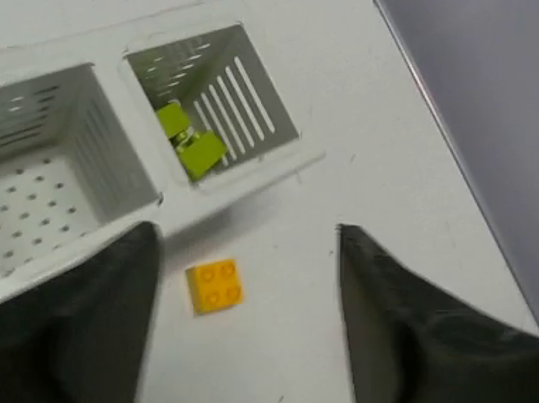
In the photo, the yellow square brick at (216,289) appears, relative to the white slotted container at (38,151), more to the right.
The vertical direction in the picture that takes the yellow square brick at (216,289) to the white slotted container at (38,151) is up.
